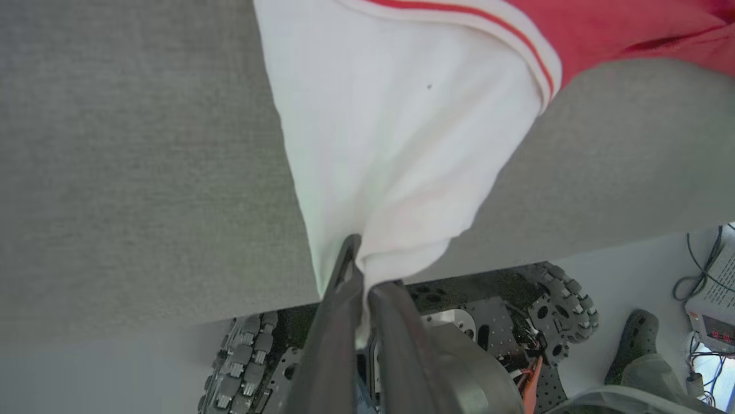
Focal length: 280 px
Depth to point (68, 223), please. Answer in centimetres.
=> 12.5 centimetres
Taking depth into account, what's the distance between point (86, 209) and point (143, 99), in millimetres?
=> 60 millimetres
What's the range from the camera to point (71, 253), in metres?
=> 0.130 metres
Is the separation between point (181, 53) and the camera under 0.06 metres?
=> No
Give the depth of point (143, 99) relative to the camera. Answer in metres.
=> 0.115 metres
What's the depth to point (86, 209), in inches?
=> 4.9 inches
